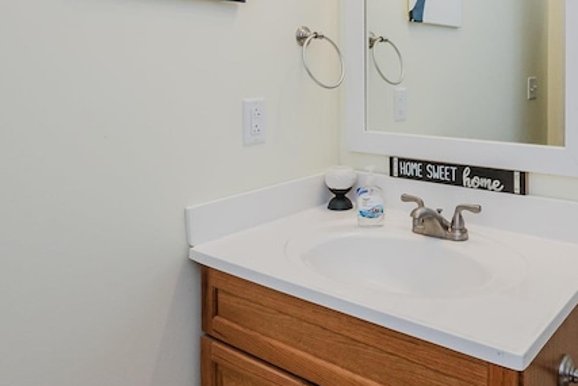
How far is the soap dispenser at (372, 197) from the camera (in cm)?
150.0
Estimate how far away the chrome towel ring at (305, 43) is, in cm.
164.6
